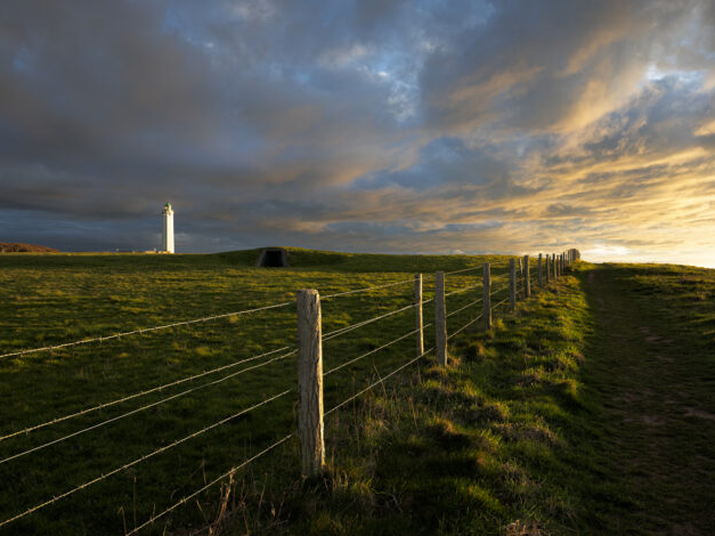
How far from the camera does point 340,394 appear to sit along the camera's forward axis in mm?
7815

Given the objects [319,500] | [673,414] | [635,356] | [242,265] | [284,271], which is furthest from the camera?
[242,265]

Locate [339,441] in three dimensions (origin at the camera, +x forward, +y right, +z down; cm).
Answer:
(539, -24, 232)

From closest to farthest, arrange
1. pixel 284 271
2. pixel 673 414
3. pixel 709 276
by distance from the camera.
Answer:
pixel 673 414 → pixel 709 276 → pixel 284 271

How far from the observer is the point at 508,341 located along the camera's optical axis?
35.6 ft

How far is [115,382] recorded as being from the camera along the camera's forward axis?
29.1 feet

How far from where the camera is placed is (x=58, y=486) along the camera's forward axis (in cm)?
514

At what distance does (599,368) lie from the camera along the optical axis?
9.33 metres

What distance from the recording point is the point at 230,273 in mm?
34250

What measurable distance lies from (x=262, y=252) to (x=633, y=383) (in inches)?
1966

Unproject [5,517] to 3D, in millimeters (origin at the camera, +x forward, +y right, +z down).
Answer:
(4549, -3966, 2807)

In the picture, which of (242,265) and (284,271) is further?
(242,265)

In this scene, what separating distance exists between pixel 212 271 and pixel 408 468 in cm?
3345

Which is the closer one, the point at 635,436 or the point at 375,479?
the point at 375,479

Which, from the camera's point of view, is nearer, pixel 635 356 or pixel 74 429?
pixel 74 429

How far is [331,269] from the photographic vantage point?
138ft

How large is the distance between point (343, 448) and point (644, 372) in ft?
25.0

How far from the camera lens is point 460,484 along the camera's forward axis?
4.31 meters

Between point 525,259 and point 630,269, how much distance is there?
87.6 ft

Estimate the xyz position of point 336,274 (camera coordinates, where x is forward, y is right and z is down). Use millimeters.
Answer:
(34968, -1775, 561)

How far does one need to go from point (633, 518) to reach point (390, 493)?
2589 mm

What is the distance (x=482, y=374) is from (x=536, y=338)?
3768 millimetres

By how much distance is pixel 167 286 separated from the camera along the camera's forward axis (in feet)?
81.3
